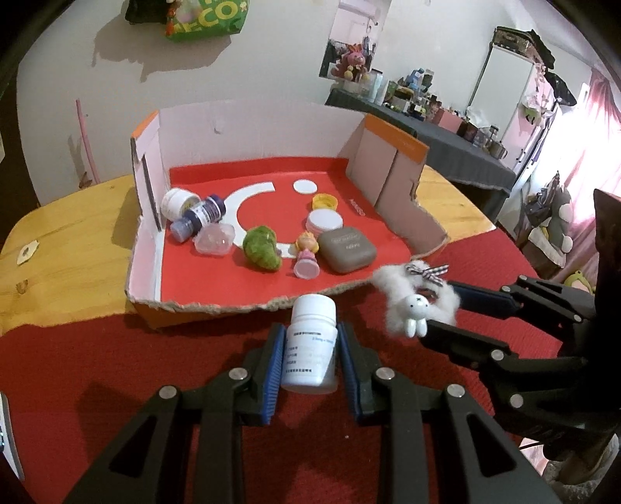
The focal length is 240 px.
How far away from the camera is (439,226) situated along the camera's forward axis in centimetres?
21.6

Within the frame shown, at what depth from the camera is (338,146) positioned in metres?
0.324

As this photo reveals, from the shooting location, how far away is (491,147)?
1117 mm

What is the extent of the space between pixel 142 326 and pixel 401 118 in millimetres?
1128

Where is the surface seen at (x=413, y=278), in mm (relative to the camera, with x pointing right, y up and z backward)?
(66, -6, -145)

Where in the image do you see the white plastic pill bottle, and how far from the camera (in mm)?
(313,341), 108 mm

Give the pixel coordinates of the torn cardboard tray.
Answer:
(272, 306)

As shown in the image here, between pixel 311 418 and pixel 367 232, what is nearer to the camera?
pixel 311 418

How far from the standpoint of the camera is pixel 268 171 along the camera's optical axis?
12.46 inches

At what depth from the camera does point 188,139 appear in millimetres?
237

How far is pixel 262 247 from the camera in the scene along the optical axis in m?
0.199

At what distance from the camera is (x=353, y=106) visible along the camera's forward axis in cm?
97.0

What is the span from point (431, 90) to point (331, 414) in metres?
1.865

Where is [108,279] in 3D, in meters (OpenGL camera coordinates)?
(-0.206, -0.011, -0.176)

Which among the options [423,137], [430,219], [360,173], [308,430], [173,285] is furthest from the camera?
[423,137]

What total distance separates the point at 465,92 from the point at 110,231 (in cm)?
224.3

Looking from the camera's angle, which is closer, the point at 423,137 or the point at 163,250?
the point at 163,250

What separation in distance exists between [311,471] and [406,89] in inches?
59.27

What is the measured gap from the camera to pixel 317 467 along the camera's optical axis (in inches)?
4.75
